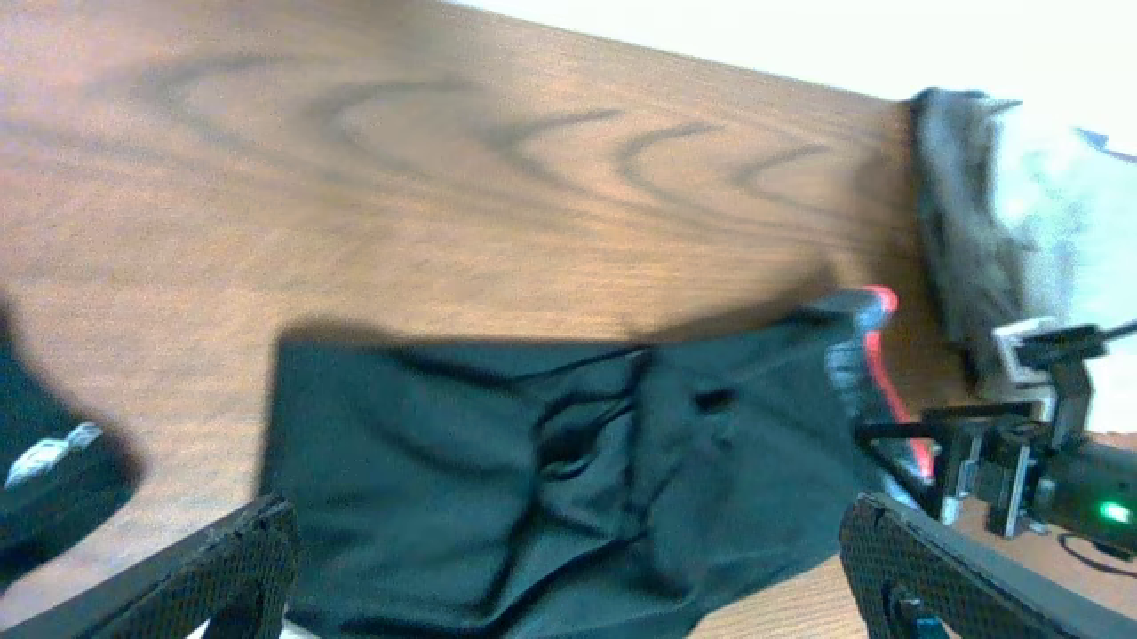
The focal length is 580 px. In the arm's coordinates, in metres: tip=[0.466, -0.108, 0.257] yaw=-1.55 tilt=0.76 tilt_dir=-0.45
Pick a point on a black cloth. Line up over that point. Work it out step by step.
Black cloth: pixel (542, 489)
Spot straight below the gripper: (387, 463)
Gap right in the image ~ 0.094 m
Gap up in the image ~ -0.016 m
Image right, in the arm's axes = (cos(yaw), sin(yaw)) = (cos(-1.55), sin(-1.55)) = (0.021, -1.000)
Image up, in the arm's axes = (-sin(yaw), cos(yaw)) = (1.000, 0.021)
Move = gap right * image right + gap up * image up = 0.094 * (0.021, -1.000) + (-0.016) * (1.000, 0.021) = (-0.014, -0.094) m
Target = tip + move = (0.466, -0.108) + (-0.014, -0.094) = (0.452, -0.202) m
Distance to move = sqrt((-0.014)**2 + (-0.094)**2) = 0.095 m
Lined up before the move (within 0.02 m)? 0.095 >= 0.02, so no
